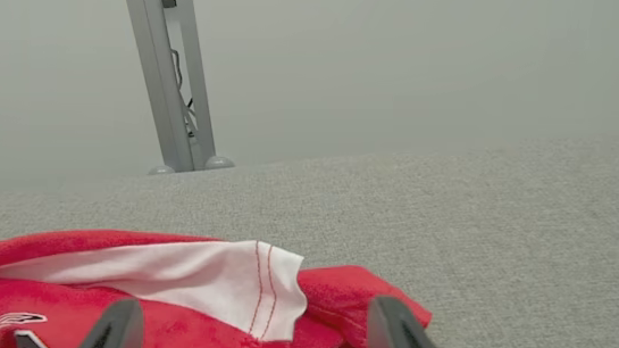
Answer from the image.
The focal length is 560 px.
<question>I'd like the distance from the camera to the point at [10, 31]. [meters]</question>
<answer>0.607 m</answer>
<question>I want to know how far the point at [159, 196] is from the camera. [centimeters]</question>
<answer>36.3 cm</answer>
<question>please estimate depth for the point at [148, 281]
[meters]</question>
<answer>0.189 m</answer>
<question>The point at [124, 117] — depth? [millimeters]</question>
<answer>663 mm</answer>
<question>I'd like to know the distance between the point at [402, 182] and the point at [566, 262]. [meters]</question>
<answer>0.115 m</answer>
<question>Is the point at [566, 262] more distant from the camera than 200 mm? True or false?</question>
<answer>True</answer>
